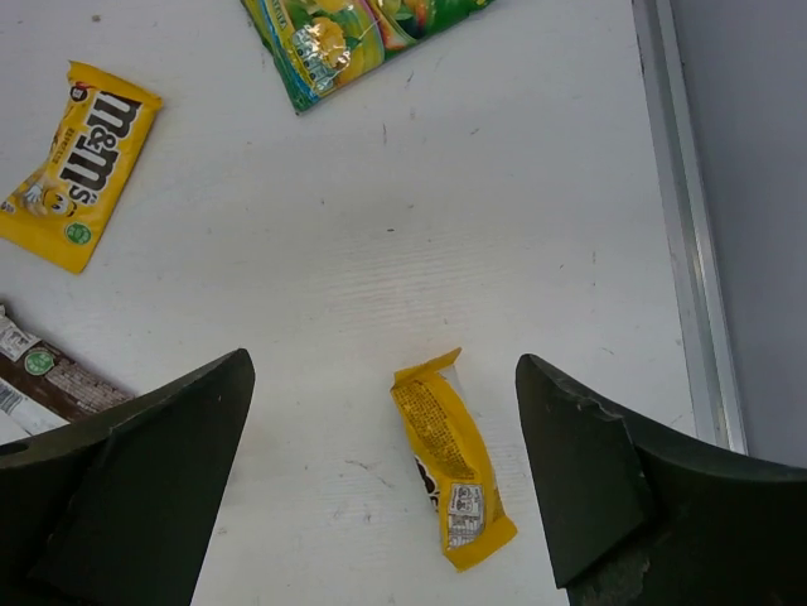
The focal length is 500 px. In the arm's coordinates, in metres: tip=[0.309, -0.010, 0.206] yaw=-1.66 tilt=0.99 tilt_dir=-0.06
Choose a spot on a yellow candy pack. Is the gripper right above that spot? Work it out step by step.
Yellow candy pack: pixel (57, 213)
Where the gripper would land: (403, 363)
Gap right in the picture ≈ -0.237 m
Gap up in the picture ≈ 0.098 m
Picture right, in the arm's axes = (cos(yaw), sin(yaw)) = (cos(-1.66), sin(-1.66)) = (-0.089, -0.996)
Picture up, in the arm's axes = (-sin(yaw), cos(yaw)) = (0.996, -0.089)
Move = gap right × picture right + gap up × picture up = -0.237 × (-0.089, -0.996) + 0.098 × (0.996, -0.089) = (0.119, 0.227) m
Goal = tip + move = (0.309, -0.010) + (0.119, 0.227) = (0.428, 0.217) m
Length of the move = √(0.119² + 0.227²) = 0.256 m
Lined up (within 0.02 m)? 0.256 ≥ 0.02, so no
